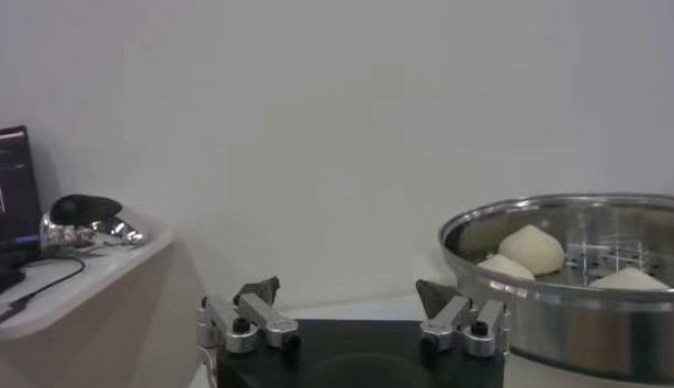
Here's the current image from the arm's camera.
Question: What's the camera depth reading for the surface at (153, 317)? Answer in cm. Digits only.
Answer: 75.5

Question: Quick one: depth of the surface at (248, 278)? Answer in cm. Digits only.
Answer: 73.8

Question: Tell me which of the surface at (118, 262) and the surface at (23, 98) is more distant from the lens.
Answer: surface at (23, 98)

Question: From this vantage point, how far off is the surface at (388, 275)? Answer in cm. Digits only.
Answer: 73.2

Question: Along the viewing direction, how far away is the surface at (227, 12)? Answer in cm. Digits only.
Answer: 65.3

Question: If I drew a straight line from the surface at (23, 98) to the surface at (388, 275), how long would it be? Answer in cm. Digits only.
Answer: 78.5

Question: If I'm looking through this camera, how far away is the surface at (540, 26)? Answer in cm. Digits only.
Answer: 65.1

